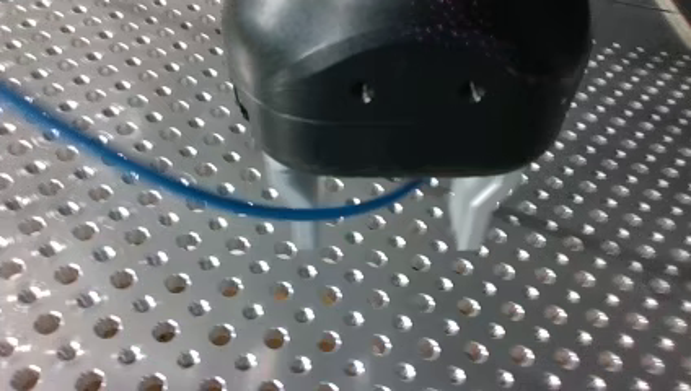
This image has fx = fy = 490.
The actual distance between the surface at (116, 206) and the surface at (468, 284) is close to 156 mm.
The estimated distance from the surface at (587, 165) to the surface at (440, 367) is 158 mm.
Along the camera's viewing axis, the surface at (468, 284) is 220 mm out.
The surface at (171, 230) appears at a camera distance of 208 mm.
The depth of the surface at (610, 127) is 308 mm.
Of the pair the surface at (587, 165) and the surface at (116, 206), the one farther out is the surface at (587, 165).
